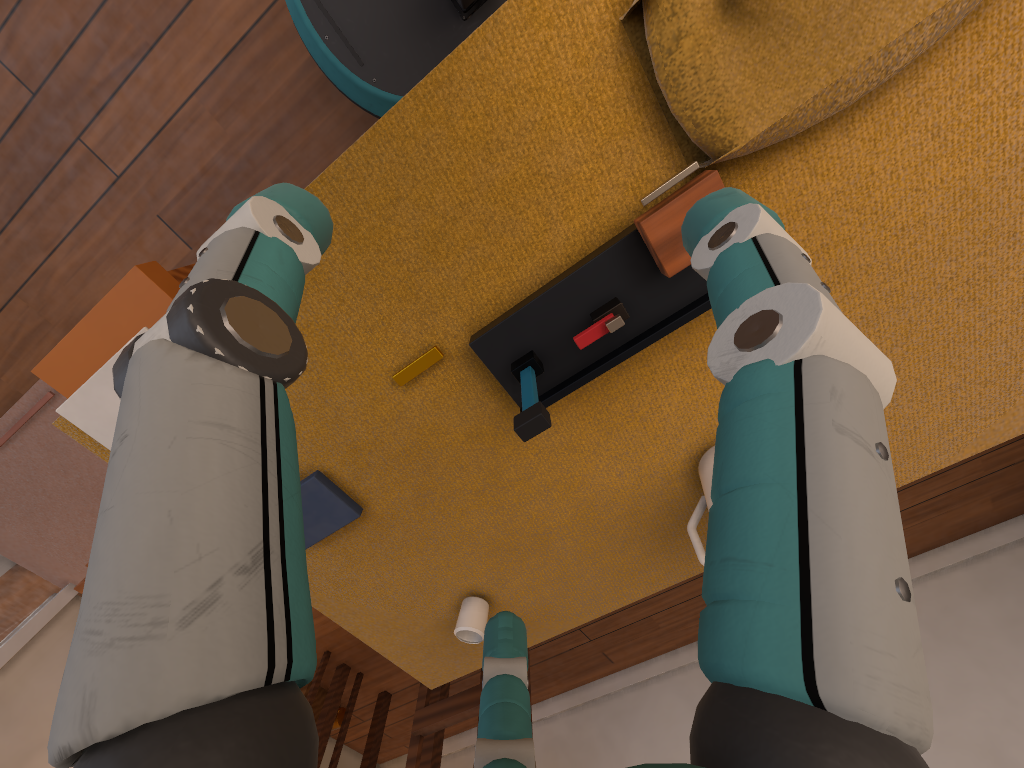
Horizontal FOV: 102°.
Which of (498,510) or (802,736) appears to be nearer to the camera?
(802,736)

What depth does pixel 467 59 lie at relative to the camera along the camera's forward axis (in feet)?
1.78

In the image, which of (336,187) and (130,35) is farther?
(130,35)

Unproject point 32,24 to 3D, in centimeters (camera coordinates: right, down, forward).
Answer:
(-128.7, -96.5, 112.2)

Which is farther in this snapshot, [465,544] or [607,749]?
[607,749]

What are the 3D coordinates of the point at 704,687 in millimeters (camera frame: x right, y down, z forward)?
(1006, 1586, 2184)

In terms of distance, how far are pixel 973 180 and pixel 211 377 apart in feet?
3.11

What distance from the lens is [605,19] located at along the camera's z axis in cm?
52.4

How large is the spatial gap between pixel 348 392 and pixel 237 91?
106.9 cm

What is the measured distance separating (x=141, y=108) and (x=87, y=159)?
9.87 inches

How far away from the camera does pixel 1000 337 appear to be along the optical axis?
719 mm

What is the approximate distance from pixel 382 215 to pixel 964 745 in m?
2.65

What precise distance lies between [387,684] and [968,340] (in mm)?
3038

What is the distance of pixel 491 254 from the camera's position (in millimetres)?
652

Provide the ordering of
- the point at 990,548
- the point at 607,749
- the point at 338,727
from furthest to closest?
1. the point at 338,727
2. the point at 607,749
3. the point at 990,548

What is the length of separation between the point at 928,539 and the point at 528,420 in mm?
2578

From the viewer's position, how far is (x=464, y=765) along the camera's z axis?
262.9cm

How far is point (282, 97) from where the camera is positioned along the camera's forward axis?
3.931 feet

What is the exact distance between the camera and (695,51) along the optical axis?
493mm

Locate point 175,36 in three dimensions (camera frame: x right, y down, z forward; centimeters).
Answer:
(-91.4, -94.4, 113.5)

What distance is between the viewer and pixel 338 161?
593 millimetres

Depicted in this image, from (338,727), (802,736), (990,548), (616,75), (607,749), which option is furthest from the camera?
(338,727)

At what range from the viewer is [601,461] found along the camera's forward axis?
0.83 meters
